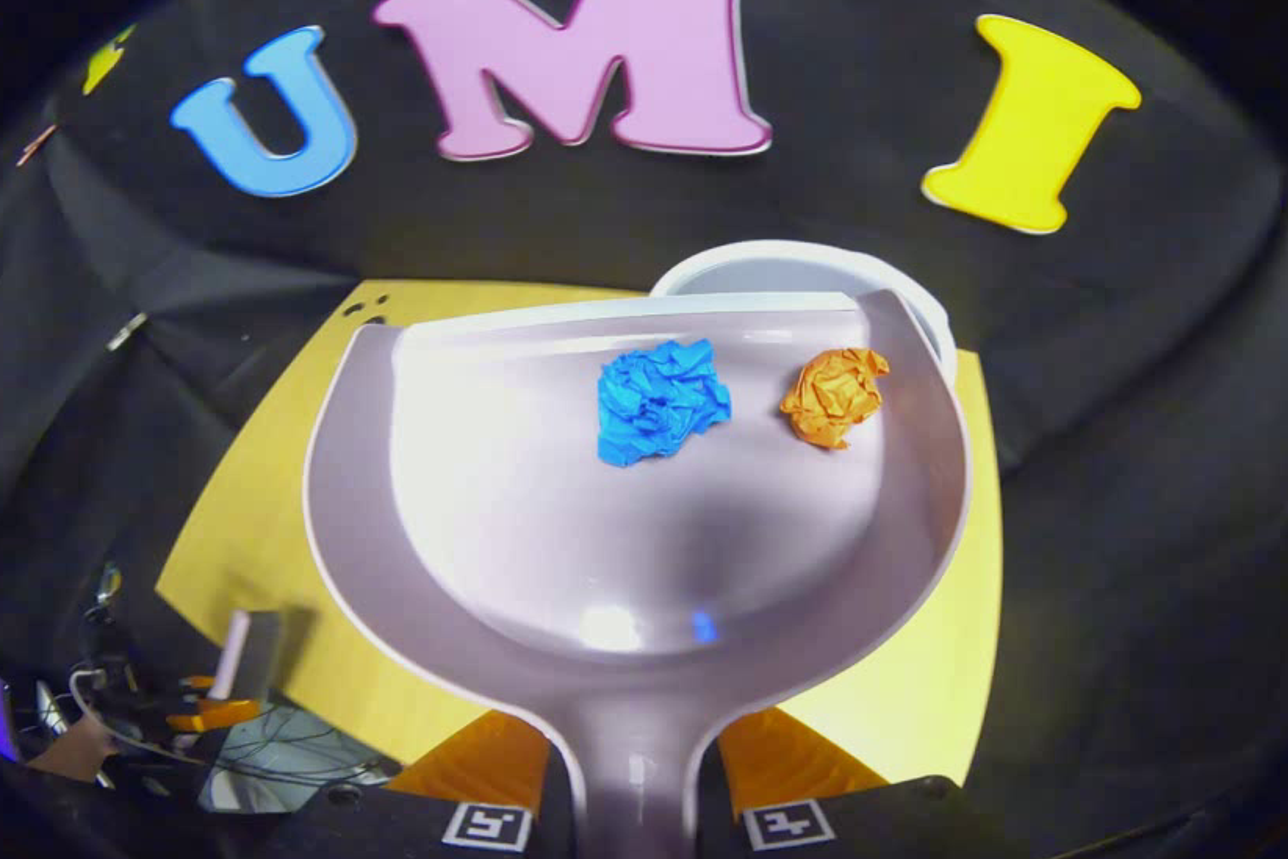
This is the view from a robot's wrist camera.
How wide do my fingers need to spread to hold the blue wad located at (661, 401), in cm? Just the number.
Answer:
4.4
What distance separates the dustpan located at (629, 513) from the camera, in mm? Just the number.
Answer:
162
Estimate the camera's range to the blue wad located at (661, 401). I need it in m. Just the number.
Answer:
0.167
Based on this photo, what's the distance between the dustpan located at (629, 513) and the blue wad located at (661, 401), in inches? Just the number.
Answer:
1.7
